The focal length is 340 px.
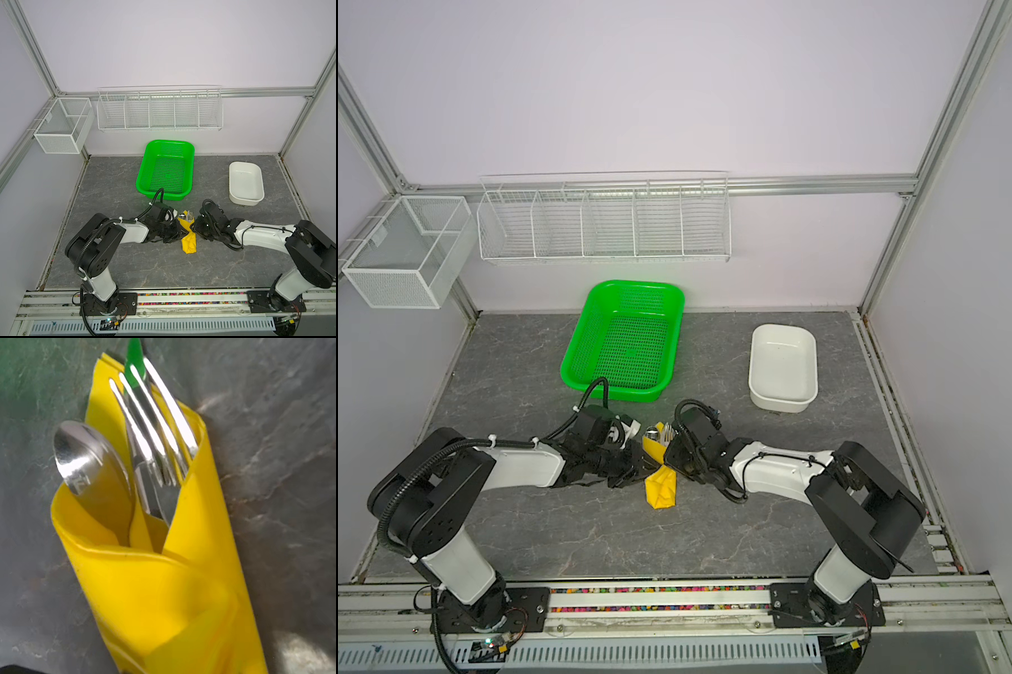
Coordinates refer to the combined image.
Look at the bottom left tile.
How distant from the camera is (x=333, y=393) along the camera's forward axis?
0.086 m

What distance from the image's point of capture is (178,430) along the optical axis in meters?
0.117

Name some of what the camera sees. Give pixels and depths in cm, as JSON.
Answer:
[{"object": "utensils", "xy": [150, 455], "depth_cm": 12.8}]

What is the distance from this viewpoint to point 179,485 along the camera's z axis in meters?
0.123

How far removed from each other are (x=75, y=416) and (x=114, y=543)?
59 millimetres

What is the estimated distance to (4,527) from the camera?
0.220 m

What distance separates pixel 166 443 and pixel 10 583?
0.549 ft

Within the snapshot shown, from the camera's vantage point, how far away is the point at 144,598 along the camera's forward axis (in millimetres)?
116

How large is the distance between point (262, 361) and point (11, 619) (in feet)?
0.747

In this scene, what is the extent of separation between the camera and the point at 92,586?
5.06 inches

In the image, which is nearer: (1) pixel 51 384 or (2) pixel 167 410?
(2) pixel 167 410

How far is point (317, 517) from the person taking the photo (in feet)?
0.311

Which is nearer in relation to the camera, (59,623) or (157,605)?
(157,605)

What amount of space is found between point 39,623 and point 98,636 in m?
0.059

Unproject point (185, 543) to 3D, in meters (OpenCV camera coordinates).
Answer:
(0.006, 0.011, 0.108)

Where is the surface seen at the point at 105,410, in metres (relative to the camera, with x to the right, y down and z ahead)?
(-0.025, -0.036, 0.137)

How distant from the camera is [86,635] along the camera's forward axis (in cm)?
18.2

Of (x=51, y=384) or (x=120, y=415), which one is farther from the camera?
(x=51, y=384)
